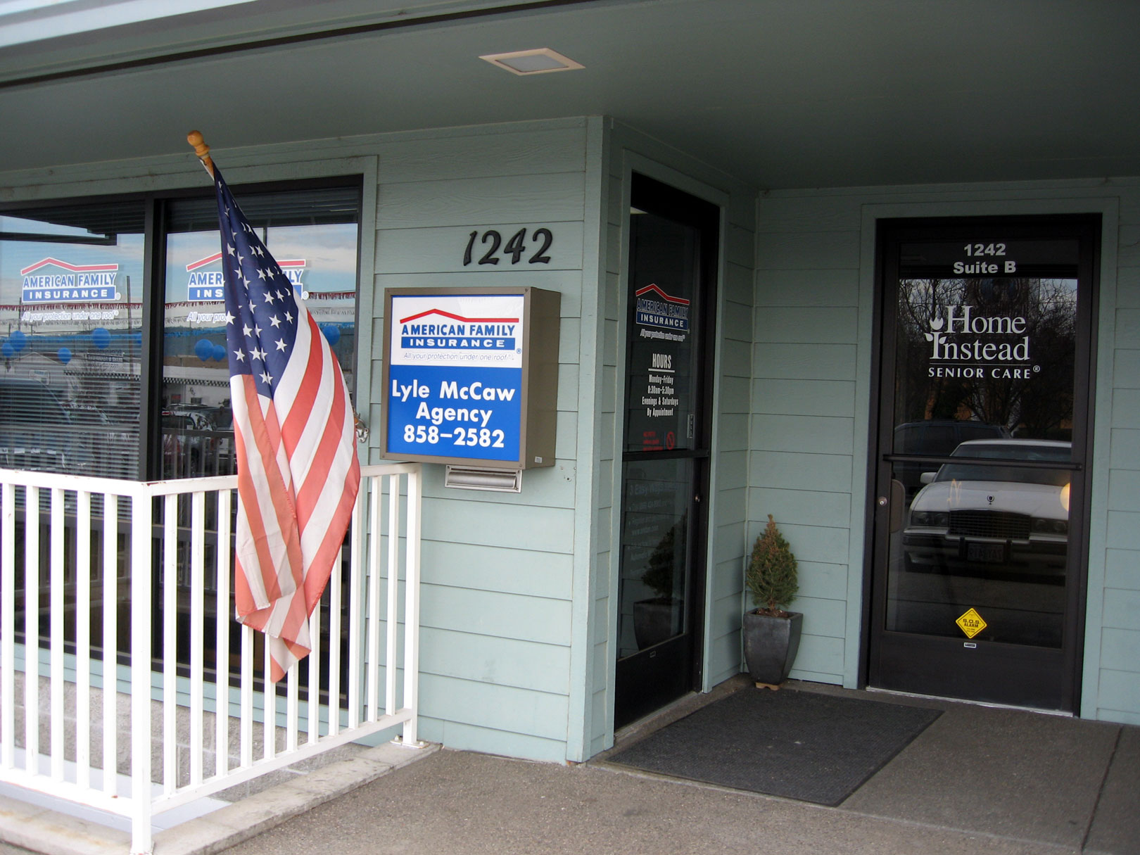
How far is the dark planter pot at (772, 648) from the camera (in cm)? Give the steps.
Edges: (772, 615), (772, 684)
Real size ≈ 30.7 cm
Apparent size = 684 − 615 = 69 px
Focal length ≈ 1010 px
Distance from the camera = focal length × real size ÷ apparent size = 1010 × 30.7 ÷ 69 = 449.4 cm
